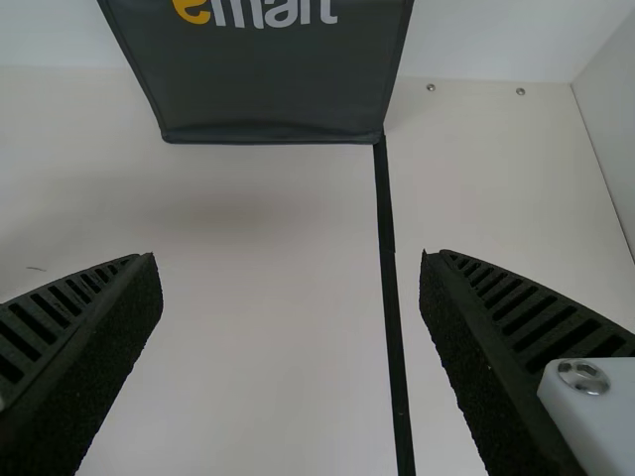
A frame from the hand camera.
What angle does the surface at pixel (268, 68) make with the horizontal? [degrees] 85
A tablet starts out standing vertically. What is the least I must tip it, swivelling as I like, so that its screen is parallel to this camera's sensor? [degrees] 65
